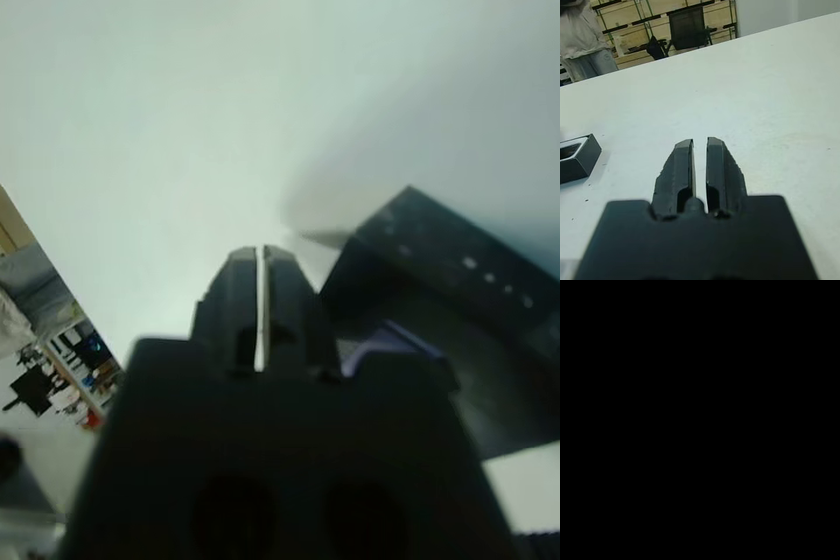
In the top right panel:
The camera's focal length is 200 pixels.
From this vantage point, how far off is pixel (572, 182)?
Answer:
~0.189 m
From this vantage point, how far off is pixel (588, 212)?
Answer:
~0.150 m
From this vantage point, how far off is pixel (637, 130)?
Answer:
~0.264 m
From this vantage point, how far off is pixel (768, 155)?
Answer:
~0.165 m
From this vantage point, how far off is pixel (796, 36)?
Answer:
~0.538 m
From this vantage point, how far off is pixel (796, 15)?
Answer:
~2.389 m
